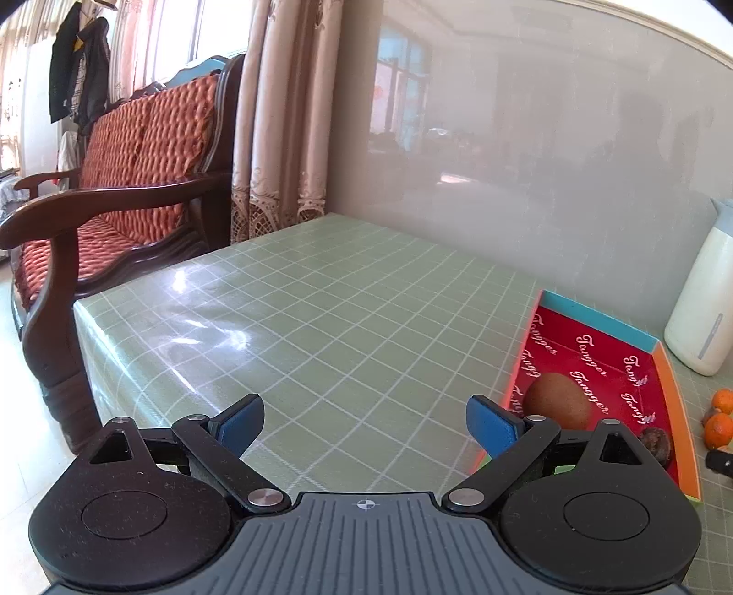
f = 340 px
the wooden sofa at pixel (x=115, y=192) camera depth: 49.4cm
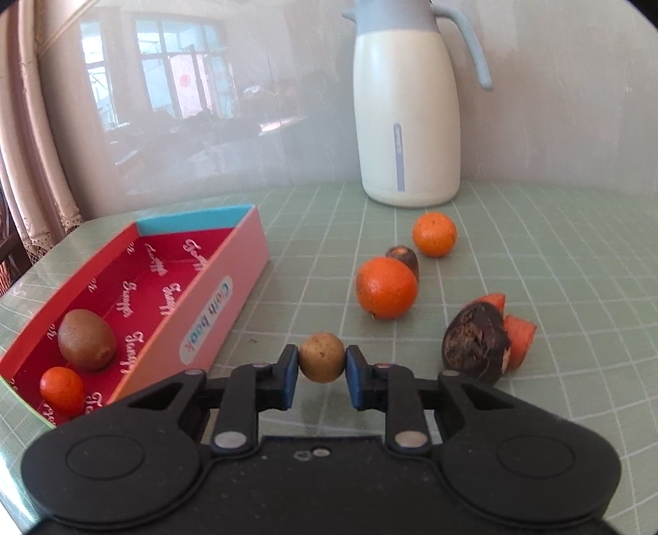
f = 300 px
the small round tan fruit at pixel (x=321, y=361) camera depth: 12.3cm
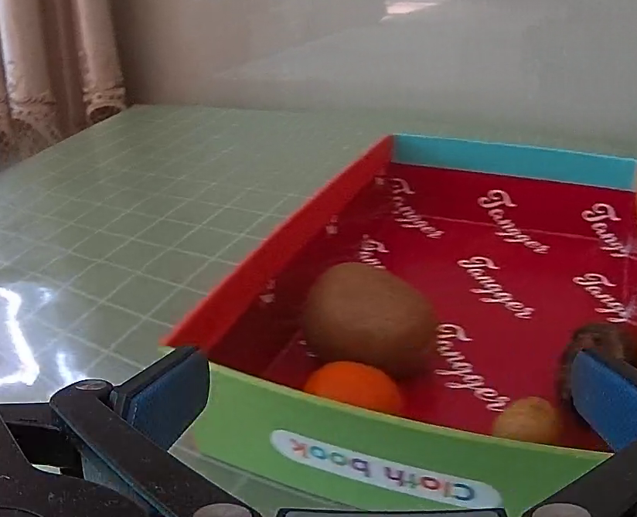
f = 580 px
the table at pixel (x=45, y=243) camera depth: 40.5cm
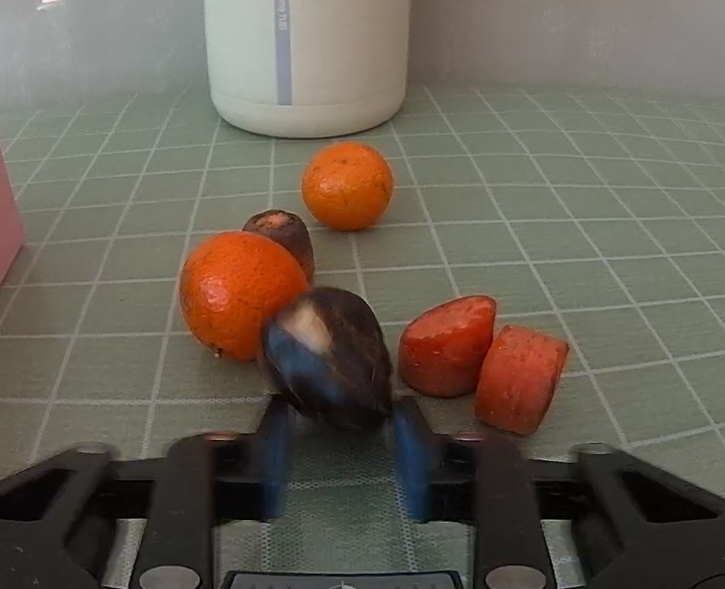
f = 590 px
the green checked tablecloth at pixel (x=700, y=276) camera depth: 24.3cm
